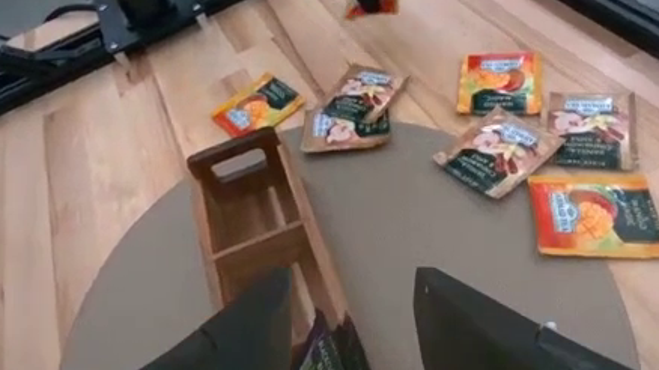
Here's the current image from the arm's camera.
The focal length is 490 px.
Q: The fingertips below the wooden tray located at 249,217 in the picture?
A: yes
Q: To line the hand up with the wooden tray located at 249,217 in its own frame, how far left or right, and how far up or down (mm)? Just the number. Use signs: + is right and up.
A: -61, -89
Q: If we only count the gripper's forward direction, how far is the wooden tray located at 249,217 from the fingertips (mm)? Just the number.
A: 260
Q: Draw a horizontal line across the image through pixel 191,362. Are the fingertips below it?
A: no
